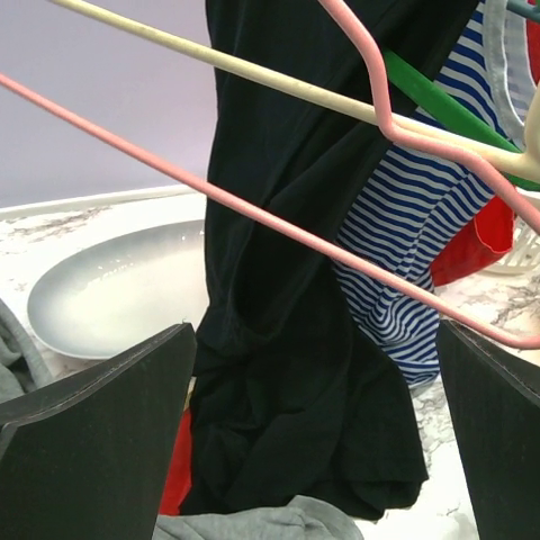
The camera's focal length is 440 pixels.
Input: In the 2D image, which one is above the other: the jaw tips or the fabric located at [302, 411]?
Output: the jaw tips
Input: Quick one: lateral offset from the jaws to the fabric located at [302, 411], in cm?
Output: left 1.8cm
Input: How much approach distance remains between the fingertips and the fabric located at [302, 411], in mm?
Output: 64mm
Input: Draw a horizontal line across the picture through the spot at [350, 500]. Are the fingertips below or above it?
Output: above
